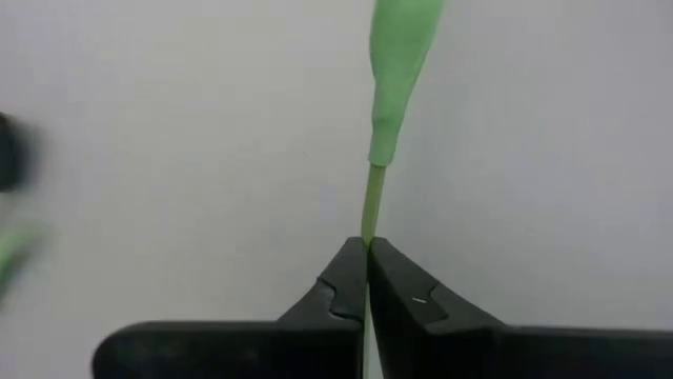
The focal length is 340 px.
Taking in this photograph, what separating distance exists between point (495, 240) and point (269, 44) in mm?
147

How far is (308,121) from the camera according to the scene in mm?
170

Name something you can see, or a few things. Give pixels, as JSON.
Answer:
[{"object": "green flower stem", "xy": [374, 200]}]

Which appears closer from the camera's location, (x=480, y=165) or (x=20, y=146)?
(x=480, y=165)

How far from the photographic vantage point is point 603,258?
14.0cm

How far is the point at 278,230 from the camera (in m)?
0.170

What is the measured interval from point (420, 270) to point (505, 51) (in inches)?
4.85

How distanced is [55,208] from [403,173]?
0.202 m

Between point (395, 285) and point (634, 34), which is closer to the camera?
point (395, 285)

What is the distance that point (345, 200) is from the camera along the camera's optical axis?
6.45 inches

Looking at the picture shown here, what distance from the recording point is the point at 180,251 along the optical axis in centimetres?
18.0

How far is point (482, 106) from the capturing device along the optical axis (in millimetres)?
154

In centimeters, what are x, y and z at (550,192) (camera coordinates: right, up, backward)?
(9.2, 0.0, -14.6)

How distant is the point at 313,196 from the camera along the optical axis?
0.549 ft

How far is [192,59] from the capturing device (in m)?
0.186

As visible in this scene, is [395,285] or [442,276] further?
[442,276]

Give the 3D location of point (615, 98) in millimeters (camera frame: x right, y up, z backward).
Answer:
(118, 39, -143)

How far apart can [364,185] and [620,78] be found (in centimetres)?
11.8
